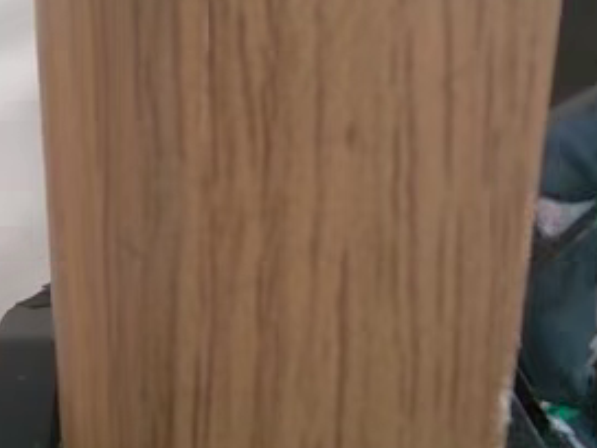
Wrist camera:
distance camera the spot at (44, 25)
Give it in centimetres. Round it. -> 6cm
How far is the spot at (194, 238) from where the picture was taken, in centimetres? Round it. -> 6cm
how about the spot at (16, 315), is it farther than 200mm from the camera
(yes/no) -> No
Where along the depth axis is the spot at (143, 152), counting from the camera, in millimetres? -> 56mm
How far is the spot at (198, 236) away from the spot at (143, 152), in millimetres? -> 7mm
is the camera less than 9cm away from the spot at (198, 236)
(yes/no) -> Yes
